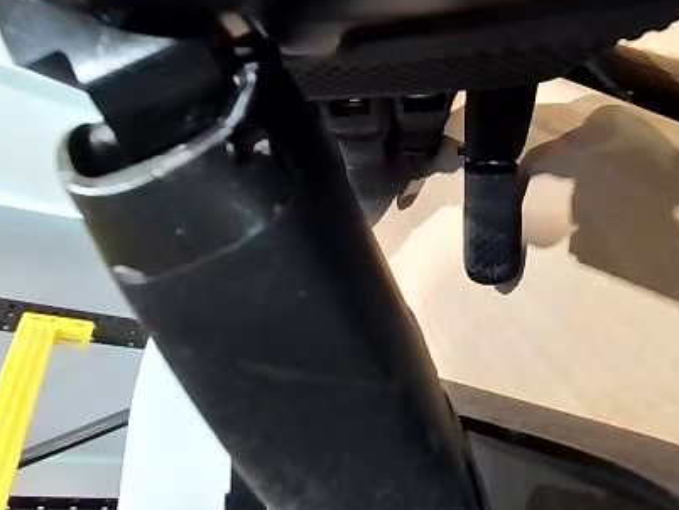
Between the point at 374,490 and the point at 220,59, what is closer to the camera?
the point at 220,59

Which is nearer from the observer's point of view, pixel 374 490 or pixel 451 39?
pixel 451 39

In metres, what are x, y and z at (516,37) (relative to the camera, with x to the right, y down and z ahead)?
(0.021, -0.026, 0.057)

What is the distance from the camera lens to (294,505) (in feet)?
0.261

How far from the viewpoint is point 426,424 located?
7.5 centimetres

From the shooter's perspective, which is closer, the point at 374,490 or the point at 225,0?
the point at 225,0

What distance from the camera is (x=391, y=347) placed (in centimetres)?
6.7

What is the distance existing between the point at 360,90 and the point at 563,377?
11.0 cm

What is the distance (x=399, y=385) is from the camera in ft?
0.226

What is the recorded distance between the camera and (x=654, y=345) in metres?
0.126

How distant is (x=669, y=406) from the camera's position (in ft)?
0.394

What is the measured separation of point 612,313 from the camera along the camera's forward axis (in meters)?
0.136

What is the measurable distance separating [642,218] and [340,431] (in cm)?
11.0

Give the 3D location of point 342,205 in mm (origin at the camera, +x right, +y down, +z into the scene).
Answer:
(0, -6, 62)

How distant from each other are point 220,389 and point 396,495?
1.31 inches

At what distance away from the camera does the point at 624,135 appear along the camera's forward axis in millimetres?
144

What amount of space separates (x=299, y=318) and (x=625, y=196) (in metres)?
0.118

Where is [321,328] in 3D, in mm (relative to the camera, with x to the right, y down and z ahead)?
(-2, 9, 62)

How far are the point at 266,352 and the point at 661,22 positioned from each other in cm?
6.1

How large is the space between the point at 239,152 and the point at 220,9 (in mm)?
15

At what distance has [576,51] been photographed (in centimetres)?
6.2
